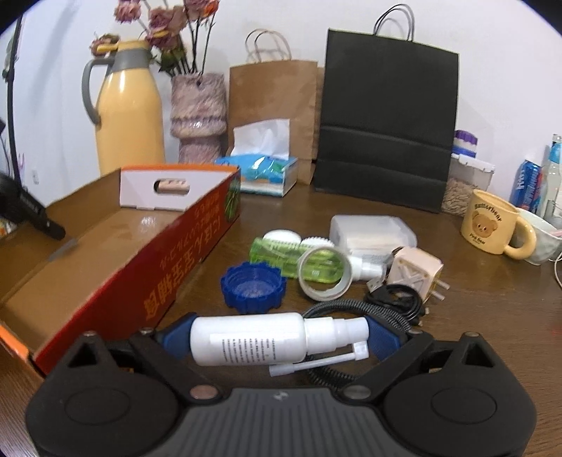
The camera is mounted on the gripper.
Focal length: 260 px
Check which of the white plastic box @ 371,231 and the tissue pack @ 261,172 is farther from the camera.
tissue pack
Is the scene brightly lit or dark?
The scene is brightly lit.
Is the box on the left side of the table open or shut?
Open
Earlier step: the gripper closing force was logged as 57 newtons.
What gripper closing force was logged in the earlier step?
The logged gripper closing force was 57 newtons.
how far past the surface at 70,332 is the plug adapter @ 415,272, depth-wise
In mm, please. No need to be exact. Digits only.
116
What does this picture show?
A dark wooden table holds an open box, a cluster of small household items, a yellow mug, paper bags and a vase of flowers, with part of a gripper in the foreground.
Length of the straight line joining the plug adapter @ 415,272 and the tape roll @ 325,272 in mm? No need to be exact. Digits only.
82
